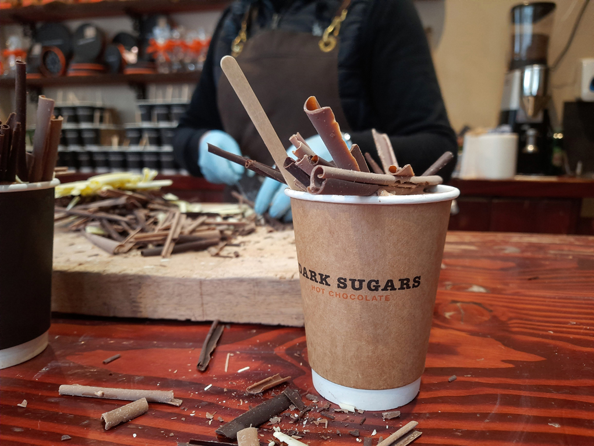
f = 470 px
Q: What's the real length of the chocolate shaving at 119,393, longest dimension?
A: 2.7 inches
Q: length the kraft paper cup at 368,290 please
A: 4.2 inches
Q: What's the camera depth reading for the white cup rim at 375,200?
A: 8.7 inches
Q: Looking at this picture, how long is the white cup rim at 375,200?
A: 3.3 inches
